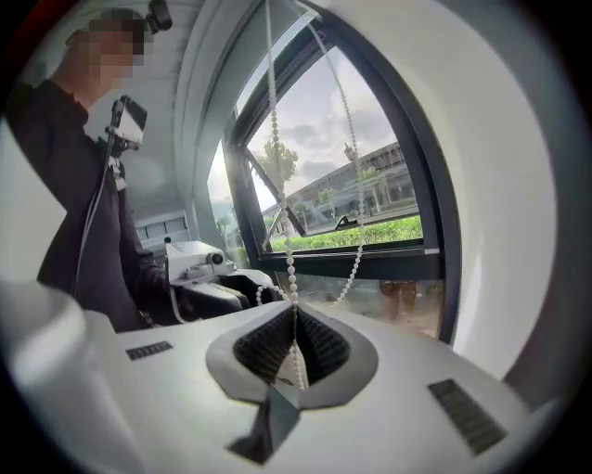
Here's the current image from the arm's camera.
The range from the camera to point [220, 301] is 11.5 cm.
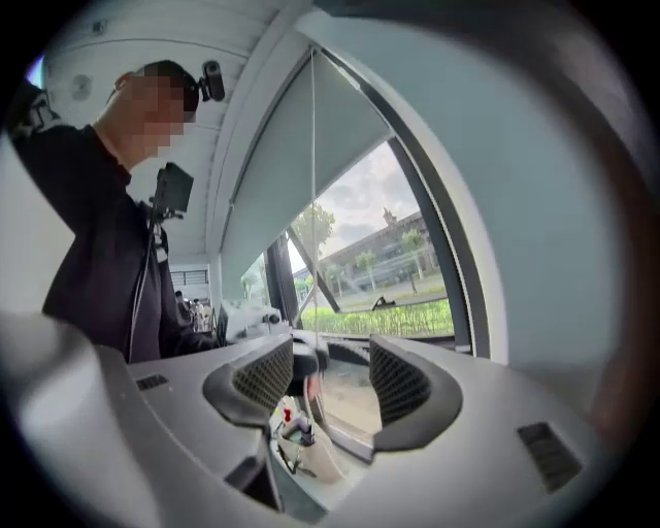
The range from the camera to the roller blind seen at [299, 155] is 63.4 cm.
